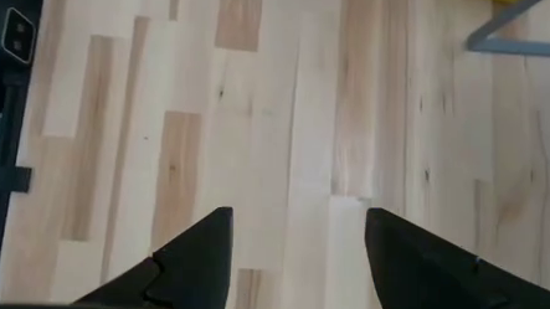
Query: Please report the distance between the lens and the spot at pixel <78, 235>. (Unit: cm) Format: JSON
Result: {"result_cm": 38.7}
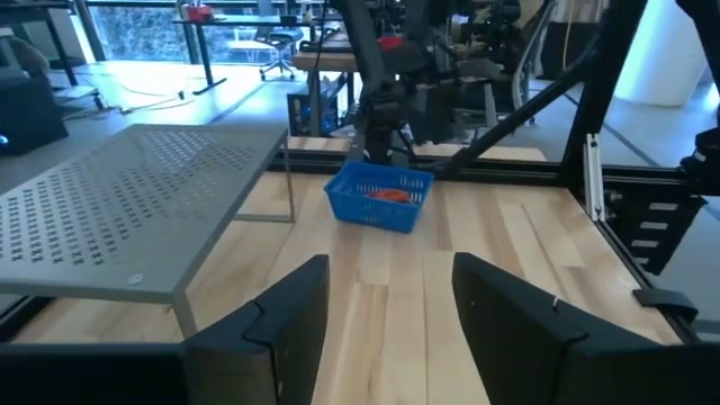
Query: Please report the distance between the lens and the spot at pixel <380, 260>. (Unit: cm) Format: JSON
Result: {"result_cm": 50.5}
